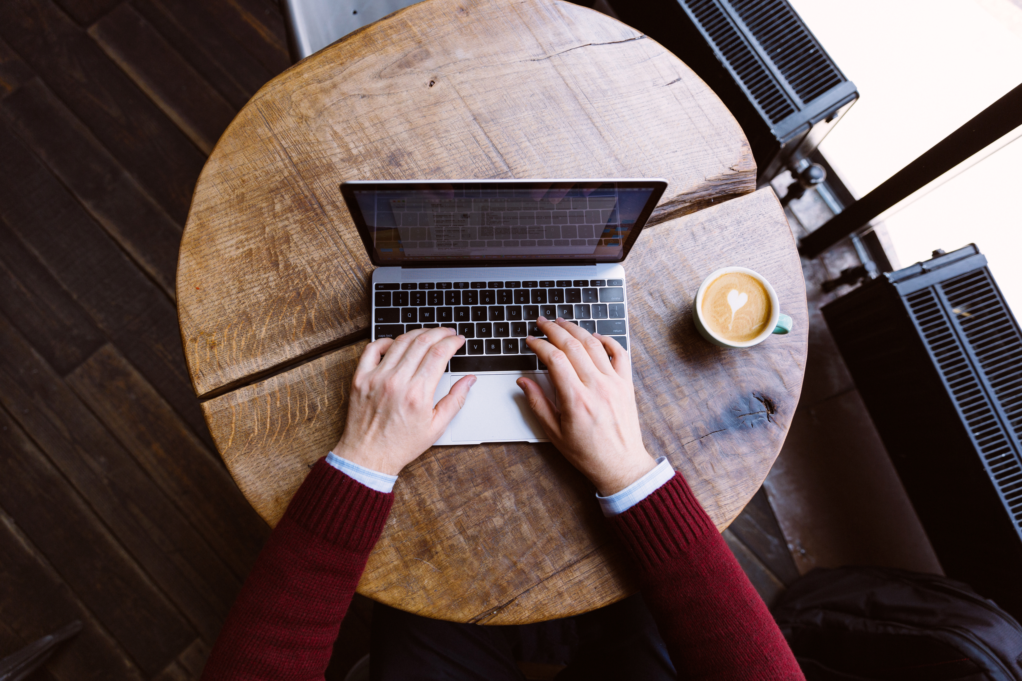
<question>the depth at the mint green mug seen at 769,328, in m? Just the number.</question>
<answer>0.628</answer>
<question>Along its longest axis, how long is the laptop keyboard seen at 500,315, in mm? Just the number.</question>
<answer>265</answer>
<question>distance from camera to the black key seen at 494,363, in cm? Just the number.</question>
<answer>64.2</answer>
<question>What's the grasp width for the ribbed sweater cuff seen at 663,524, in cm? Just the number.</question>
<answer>8.4</answer>
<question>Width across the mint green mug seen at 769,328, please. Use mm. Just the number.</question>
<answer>82</answer>
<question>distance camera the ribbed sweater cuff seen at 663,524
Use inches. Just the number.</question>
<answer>23.6</answer>
